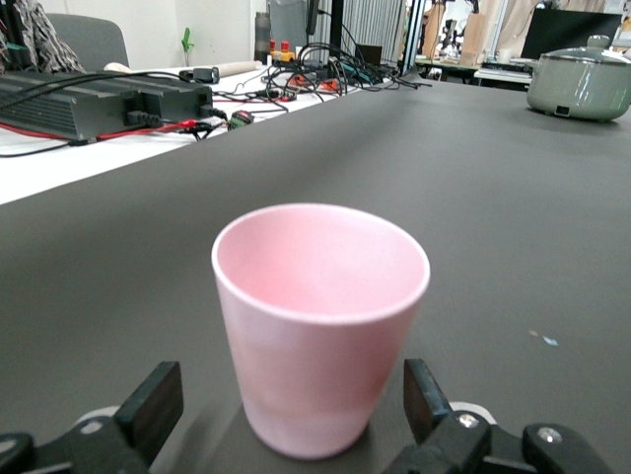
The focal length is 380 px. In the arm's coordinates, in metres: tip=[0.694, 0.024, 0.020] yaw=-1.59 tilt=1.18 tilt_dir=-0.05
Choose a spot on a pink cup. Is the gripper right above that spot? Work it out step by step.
Pink cup: pixel (322, 281)
Where the gripper would land: (294, 410)
Gap right in the image ≈ 0.010 m
Gap up in the image ≈ 0.025 m
Image right, in the arm's axes = (cos(yaw), sin(yaw)) = (cos(-1.59), sin(-1.59)) = (-0.019, -1.000)
Image up, in the arm's axes = (-sin(yaw), cos(yaw)) = (1.000, -0.019)
Move = gap right × image right + gap up × image up = 0.010 × (-0.019, -1.000) + 0.025 × (1.000, -0.019) = (0.025, -0.010) m
New position = tip + move = (0.694, 0.024) + (0.025, -0.010) = (0.719, 0.014) m
Distance to move = √(0.025² + (-0.010)²) = 0.027 m
Lined up (within 0.02 m)? 0.027 ≥ 0.02, so no
